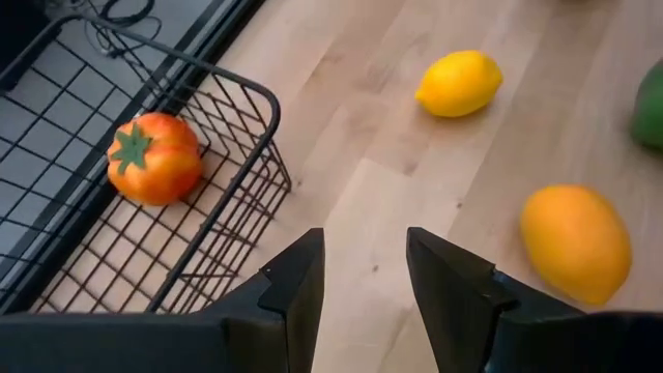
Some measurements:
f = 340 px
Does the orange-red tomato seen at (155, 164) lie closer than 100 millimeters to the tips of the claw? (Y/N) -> N
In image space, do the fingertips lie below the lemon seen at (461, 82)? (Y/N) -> Y.
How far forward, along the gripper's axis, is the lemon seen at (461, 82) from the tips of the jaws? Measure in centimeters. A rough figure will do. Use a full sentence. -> The forward distance from the fingertips along the gripper's axis to the lemon seen at (461, 82) is 18 centimeters.
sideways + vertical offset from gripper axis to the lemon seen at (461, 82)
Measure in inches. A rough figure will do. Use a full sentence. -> The in-plane displacement from the gripper axis to the lemon seen at (461, 82) amounts to 4 inches to the right and 2 inches up.
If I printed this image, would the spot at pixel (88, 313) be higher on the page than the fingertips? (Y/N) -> N.
